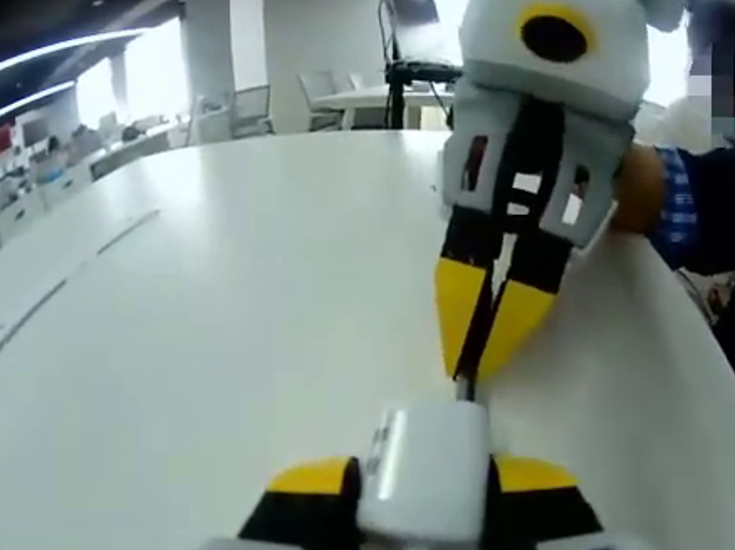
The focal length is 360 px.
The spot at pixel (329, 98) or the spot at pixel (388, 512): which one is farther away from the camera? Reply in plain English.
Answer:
The spot at pixel (329, 98) is the more distant one.
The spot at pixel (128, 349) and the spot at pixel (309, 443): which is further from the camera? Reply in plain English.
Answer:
The more distant is the spot at pixel (128, 349).
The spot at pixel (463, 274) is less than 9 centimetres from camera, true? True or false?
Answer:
false
